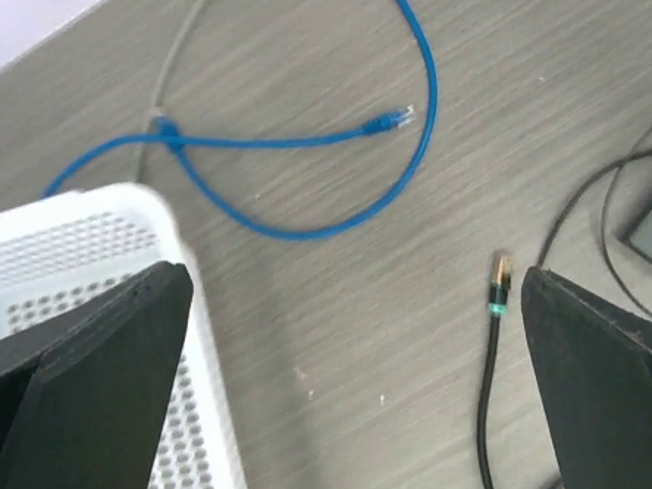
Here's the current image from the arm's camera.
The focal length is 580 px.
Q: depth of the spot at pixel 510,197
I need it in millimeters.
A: 426 mm
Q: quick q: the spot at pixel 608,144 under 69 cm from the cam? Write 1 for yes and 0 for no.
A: 1
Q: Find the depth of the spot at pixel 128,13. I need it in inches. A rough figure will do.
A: 20 in
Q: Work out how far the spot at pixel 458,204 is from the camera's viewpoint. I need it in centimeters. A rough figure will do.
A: 43 cm
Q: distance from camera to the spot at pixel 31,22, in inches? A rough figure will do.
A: 19 in
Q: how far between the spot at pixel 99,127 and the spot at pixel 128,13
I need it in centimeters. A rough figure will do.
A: 10 cm
